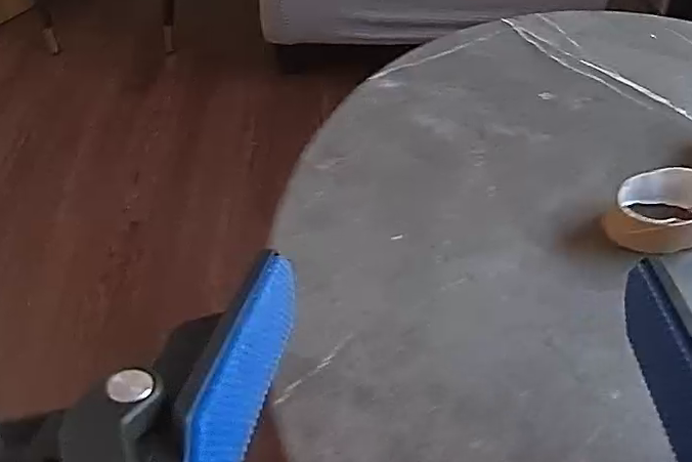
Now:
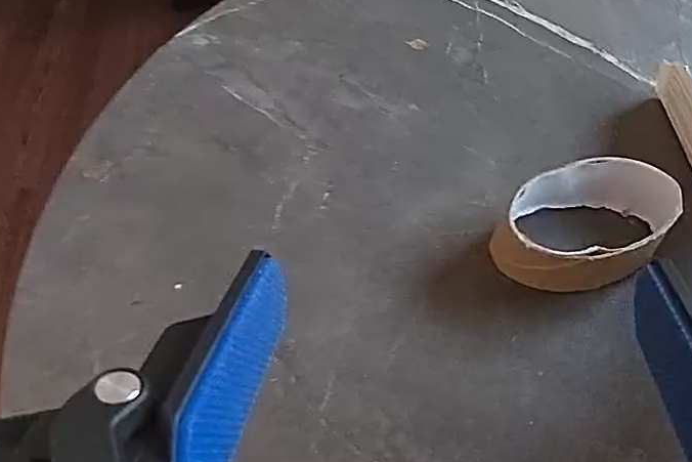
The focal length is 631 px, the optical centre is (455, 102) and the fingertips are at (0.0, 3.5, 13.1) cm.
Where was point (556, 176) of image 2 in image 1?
[647, 177]
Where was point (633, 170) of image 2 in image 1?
out of view
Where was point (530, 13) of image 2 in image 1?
[624, 78]
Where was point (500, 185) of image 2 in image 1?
[607, 185]
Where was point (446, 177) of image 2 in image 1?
[565, 184]
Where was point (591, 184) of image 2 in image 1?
[669, 186]
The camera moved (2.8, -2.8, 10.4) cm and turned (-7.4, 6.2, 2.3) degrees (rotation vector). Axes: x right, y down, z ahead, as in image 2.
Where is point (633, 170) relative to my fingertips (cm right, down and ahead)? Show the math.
Same point in image 1: out of view, so can't triangulate
Depth by eye ≈ 20.0 cm
Right of the camera ≈ 5.8 cm
Down from the camera ≈ 2.2 cm
From the fingertips = (right, down, depth) - fingertips = (5.8, 2.2, 20.0) - (0.0, 3.5, 13.1) = (5.8, -1.3, 6.9) cm
Between the fingers? no
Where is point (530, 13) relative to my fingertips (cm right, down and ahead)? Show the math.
Same point in image 1: (624, 78)
Lens distortion: too large to triangulate
Depth by eye ≈ 29.5 cm
Right of the camera = (x - centre x) * depth / focal length = (530 - 455) * 29.5 / 631 = 3.5 cm
Down from the camera = (y - centre y) * depth / focal length = (13 - 102) * 29.5 / 631 = -4.2 cm
From the fingertips = (right, down, depth) - fingertips = (3.5, -4.2, 29.5) - (0.0, 3.5, 13.1) = (3.5, -7.7, 16.4) cm
Between the fingers? no
